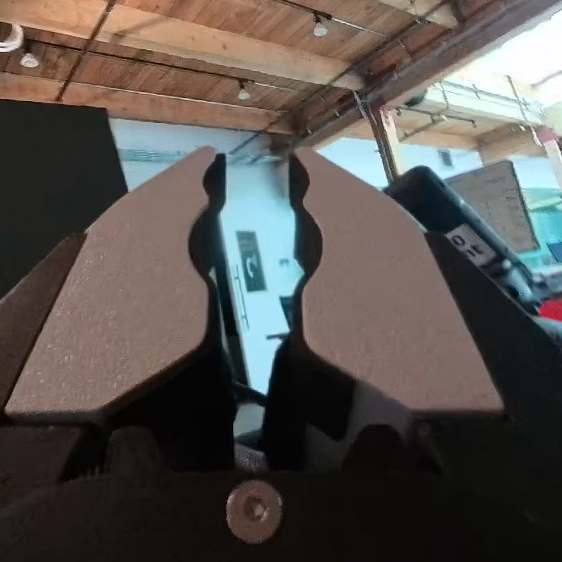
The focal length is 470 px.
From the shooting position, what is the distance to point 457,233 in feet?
1.035

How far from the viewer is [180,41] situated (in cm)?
363.9

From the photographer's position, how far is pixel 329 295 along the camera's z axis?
3.26 inches

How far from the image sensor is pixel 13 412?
0.066m

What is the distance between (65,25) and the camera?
3.043m

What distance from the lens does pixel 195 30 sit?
3746 millimetres

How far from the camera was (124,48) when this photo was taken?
3.904m

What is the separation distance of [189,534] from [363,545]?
0.057 feet

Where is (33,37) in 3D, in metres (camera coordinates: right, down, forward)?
(-2.053, -2.012, 3.491)

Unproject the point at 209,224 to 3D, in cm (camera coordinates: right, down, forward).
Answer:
(-1.5, -1.2, 9.6)

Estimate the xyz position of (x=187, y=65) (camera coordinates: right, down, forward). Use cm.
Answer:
(-95.3, -219.9, 442.1)

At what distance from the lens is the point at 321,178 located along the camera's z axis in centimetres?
10.8

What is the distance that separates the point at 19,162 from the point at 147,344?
2.430 feet

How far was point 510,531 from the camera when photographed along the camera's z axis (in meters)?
0.055

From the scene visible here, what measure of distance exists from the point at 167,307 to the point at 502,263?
0.925 feet
